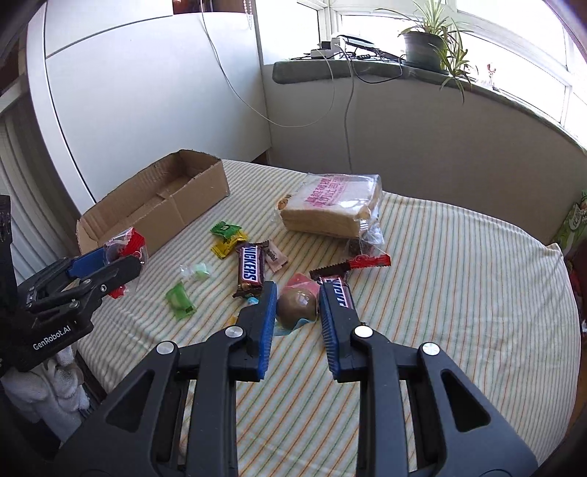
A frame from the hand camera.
The round brown sweet, as compared with the striped towel-like cloth at (469, 284), is found further to the left in the image.
Moving the bagged bread slice over to the striped towel-like cloth at (469, 284) requires a horizontal shift in the frame to the right.
toward the bagged bread slice, the camera-relative depth direction for the round brown sweet: farther
The vertical direction in the picture that takes the bagged bread slice to the striped towel-like cloth at (469, 284) is down.
Judged by distance to the camera, the round brown sweet versus the striped towel-like cloth at (469, 284) is closer.
The answer for where the round brown sweet is vertically in the image relative to the bagged bread slice is down.
